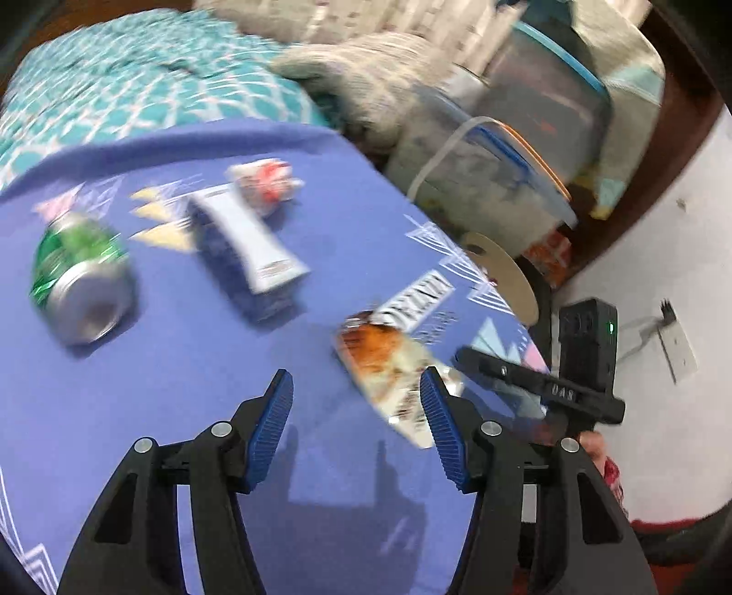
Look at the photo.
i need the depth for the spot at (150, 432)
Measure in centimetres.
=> 12.4 cm
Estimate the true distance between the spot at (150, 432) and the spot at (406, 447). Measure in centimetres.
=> 18.1 cm
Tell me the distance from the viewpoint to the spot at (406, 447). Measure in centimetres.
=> 19.6 cm
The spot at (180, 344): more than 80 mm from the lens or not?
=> yes
